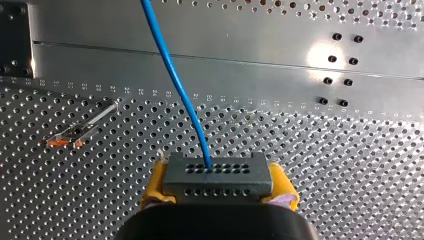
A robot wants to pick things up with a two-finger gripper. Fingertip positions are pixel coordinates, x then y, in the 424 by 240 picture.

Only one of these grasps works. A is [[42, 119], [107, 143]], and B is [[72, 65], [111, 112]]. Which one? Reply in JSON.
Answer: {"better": "A", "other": "misses"}

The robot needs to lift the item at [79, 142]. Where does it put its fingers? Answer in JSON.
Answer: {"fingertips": [[69, 112], [81, 152]]}

